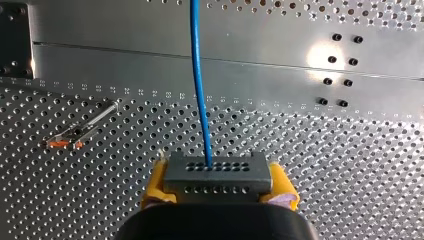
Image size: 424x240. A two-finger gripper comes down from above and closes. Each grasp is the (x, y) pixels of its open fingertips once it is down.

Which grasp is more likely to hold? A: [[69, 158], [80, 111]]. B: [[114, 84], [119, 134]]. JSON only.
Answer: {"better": "A", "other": "misses"}

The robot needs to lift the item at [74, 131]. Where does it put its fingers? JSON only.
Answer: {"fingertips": [[70, 117], [73, 152]]}

